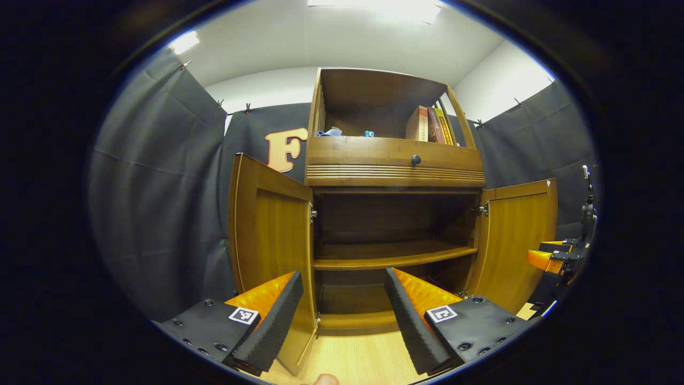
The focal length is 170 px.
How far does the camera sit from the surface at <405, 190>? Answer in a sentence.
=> I'd say 43.2 centimeters.
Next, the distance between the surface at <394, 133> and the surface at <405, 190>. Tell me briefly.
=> About 59.1 centimeters apart.
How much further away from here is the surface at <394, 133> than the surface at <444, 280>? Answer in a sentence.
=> It's 27.5 centimeters deeper.
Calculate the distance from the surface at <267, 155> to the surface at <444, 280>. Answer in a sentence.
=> I'd say 126.3 centimeters.
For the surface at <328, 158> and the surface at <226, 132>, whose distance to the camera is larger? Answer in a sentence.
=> That's the surface at <226, 132>.
